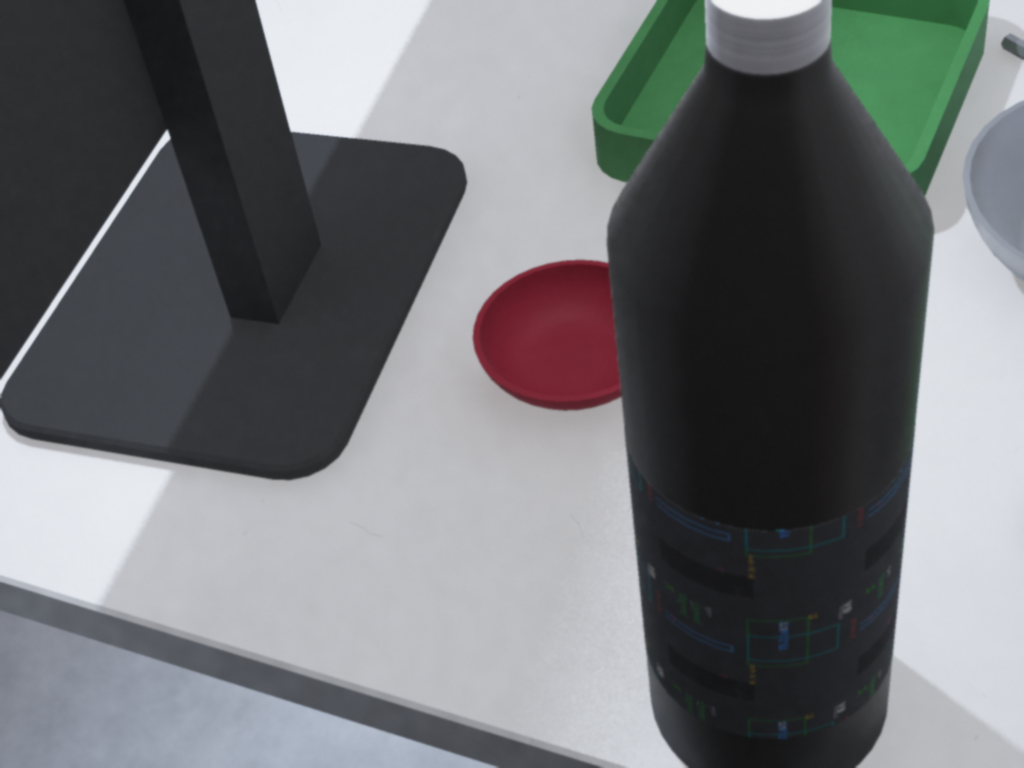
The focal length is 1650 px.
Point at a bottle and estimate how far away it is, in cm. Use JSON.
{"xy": [770, 396], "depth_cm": 43.4}
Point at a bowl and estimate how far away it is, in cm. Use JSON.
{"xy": [552, 336], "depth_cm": 75.1}
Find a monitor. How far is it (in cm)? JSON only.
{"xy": [150, 281], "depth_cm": 79.9}
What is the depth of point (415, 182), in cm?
82.7
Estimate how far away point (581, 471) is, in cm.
70.1
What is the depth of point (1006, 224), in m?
0.757
